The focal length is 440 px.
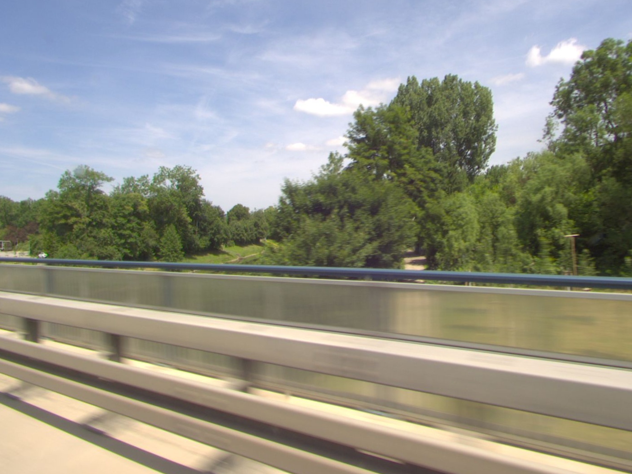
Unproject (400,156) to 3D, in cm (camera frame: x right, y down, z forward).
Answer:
(800, -734, 4148)

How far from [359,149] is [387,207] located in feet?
44.9

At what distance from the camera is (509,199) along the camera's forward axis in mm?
47861

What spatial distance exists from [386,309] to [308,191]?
1262cm

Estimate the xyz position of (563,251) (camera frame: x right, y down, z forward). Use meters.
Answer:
(22.92, 1.24, 39.31)

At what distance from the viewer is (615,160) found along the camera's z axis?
41015 millimetres

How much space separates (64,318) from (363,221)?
22065mm

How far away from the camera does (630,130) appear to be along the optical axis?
1390 inches

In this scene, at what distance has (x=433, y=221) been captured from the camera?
3976cm

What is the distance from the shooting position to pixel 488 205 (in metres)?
44.2

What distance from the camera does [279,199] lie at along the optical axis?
27.1m

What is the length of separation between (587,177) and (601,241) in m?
5.74

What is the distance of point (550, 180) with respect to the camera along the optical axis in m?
37.3

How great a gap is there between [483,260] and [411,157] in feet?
64.9

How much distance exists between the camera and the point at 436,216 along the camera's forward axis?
3936 cm

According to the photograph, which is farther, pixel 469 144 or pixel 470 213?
pixel 469 144

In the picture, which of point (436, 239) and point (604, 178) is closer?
point (604, 178)

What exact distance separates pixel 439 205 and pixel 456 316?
1260 centimetres

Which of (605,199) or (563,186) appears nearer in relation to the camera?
(605,199)

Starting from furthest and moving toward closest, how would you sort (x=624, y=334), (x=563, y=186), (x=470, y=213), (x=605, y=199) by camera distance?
(x=470, y=213)
(x=563, y=186)
(x=605, y=199)
(x=624, y=334)

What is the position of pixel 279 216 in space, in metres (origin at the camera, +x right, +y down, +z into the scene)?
(-2.11, -1.17, 26.92)

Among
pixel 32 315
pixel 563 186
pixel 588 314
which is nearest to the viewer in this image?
pixel 32 315

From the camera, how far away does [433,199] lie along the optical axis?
135 feet
